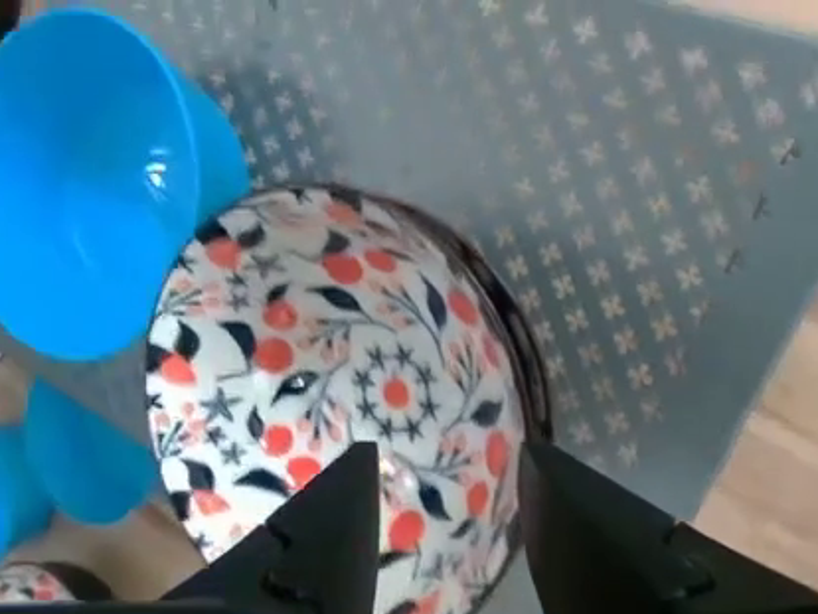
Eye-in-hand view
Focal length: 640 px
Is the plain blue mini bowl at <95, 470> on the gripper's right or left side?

The side of the gripper that the plain blue mini bowl at <95, 470> is on is the left.

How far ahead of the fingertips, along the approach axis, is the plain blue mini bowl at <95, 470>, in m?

Along the tool axis, the plain blue mini bowl at <95, 470> sits beyond the tool tip by 0.319 metres.

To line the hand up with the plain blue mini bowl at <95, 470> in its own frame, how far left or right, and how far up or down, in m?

Aligning the claw with the plain blue mini bowl at <95, 470> in the gripper's frame takes 0.235 metres to the left and 0.190 metres down.

